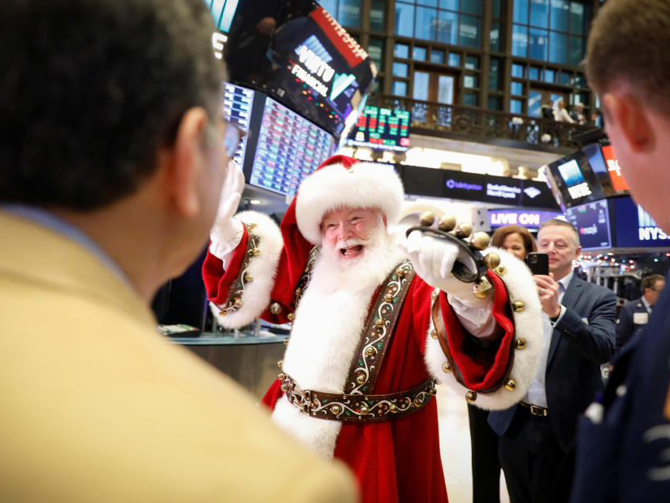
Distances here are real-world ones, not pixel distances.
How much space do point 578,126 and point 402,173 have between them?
697 centimetres

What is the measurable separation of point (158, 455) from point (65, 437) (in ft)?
0.22

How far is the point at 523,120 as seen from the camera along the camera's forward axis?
14.5 metres

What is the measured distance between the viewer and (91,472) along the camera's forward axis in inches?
14.9

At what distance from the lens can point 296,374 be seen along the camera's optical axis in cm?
184

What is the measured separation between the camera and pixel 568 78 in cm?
1661

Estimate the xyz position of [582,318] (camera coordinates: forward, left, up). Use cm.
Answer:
(236, -115, -31)

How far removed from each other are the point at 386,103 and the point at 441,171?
367cm

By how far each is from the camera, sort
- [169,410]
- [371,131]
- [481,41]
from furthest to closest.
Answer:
[481,41], [371,131], [169,410]

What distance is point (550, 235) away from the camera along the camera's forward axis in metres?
2.73

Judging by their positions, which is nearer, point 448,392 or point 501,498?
point 501,498

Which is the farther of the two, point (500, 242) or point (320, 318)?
point (500, 242)

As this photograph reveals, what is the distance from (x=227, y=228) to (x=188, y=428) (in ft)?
5.70

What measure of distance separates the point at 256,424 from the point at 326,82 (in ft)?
15.4

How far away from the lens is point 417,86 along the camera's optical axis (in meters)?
15.7

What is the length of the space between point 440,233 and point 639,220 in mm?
7261

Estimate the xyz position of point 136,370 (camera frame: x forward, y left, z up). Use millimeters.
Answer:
(433, 166, -100)

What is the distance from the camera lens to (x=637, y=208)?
7399 mm

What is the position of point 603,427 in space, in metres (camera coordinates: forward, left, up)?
(0.58, -0.30, -0.20)

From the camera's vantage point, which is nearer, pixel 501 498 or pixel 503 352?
pixel 503 352

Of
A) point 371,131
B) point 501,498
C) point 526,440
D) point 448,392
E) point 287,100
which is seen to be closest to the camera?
point 526,440

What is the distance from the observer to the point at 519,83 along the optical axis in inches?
643

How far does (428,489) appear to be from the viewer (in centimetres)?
172
